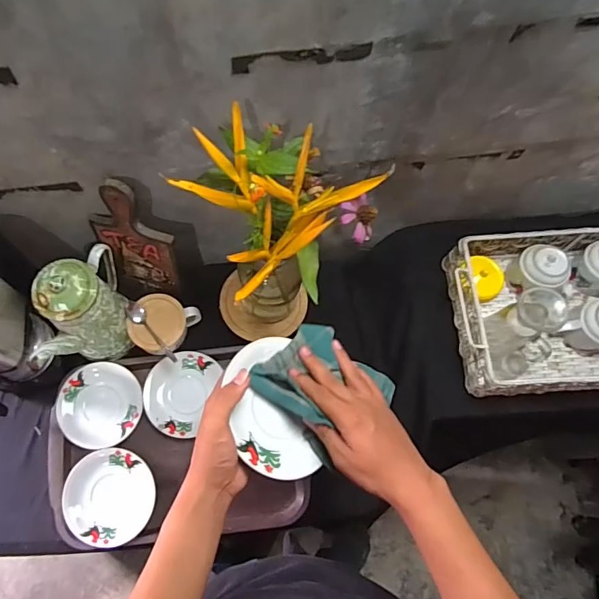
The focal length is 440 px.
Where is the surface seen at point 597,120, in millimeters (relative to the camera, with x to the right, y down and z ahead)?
(381, -229, 664)

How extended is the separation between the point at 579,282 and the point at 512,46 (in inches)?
17.43

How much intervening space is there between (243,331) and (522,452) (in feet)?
3.593

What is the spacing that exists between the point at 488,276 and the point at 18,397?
0.832 meters

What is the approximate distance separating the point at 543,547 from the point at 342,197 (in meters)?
1.264

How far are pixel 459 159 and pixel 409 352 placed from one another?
0.311 metres

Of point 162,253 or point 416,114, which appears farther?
point 162,253

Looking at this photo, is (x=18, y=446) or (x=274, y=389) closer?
(x=274, y=389)

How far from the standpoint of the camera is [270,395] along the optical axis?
0.458 m

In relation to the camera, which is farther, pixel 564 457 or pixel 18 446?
pixel 564 457

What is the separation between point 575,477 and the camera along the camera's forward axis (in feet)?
4.506

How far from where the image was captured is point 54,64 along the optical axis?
422 mm

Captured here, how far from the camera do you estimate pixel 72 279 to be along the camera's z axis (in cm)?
58.6

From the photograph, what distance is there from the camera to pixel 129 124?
0.509 m

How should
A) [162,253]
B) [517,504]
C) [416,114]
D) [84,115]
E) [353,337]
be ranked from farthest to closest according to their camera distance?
[517,504] > [353,337] > [162,253] > [416,114] > [84,115]

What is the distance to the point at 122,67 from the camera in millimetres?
441

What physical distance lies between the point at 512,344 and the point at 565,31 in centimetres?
42.5

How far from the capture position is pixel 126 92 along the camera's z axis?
0.469 meters

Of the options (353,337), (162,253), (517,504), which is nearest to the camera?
(162,253)

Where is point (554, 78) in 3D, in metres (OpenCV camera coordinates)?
(0.288, -0.252, 0.588)

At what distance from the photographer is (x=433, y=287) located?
2.688 ft

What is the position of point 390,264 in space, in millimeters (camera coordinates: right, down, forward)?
(155, -57, 846)

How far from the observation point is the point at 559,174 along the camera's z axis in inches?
30.20
